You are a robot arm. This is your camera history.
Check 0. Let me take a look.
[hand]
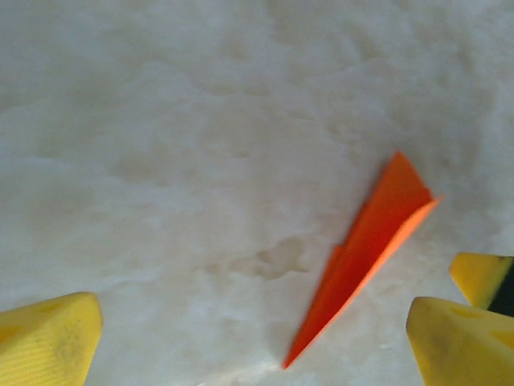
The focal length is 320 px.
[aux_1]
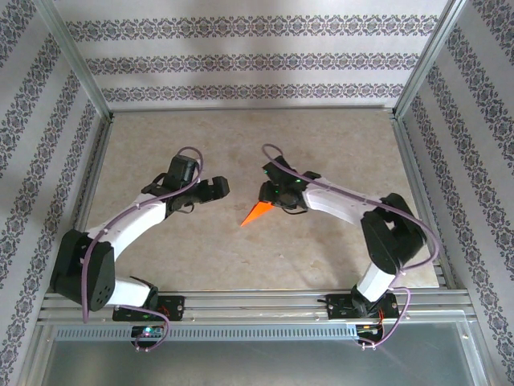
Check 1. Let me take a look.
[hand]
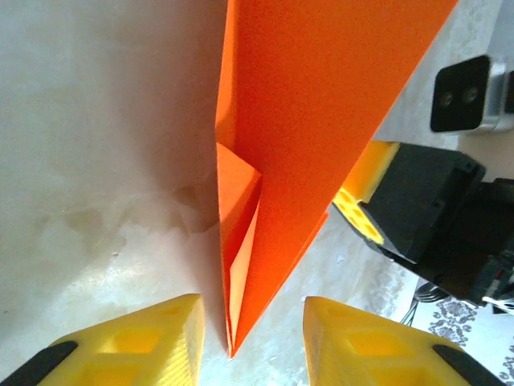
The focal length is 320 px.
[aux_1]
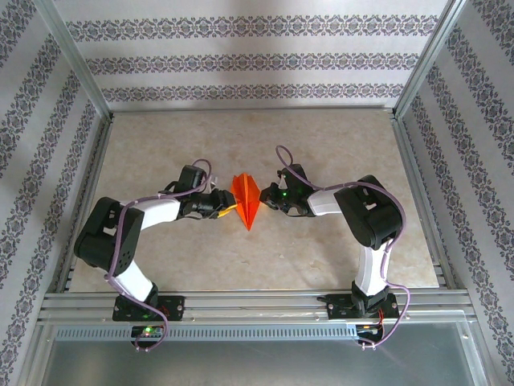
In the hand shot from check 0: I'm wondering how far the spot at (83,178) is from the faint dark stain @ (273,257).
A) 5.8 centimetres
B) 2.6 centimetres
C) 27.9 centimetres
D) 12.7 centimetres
D

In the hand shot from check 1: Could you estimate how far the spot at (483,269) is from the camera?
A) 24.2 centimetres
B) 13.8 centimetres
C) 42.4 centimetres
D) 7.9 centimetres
B

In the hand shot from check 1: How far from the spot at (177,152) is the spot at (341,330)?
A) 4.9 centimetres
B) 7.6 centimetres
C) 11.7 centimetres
B

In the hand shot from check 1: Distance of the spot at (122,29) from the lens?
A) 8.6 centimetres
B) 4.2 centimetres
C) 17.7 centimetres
A

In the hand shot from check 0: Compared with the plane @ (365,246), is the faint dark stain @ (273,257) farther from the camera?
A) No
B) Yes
A

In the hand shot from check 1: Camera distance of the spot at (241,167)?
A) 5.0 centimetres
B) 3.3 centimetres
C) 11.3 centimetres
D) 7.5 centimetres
C

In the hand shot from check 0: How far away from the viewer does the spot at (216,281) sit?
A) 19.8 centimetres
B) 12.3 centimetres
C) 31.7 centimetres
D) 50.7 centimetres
A

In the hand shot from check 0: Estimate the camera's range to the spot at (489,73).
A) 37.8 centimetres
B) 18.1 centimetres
A

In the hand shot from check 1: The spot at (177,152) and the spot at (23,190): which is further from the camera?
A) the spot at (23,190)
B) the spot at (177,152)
B

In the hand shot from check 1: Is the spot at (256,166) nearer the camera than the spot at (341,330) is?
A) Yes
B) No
B

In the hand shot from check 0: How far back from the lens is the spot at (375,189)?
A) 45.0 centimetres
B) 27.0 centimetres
B

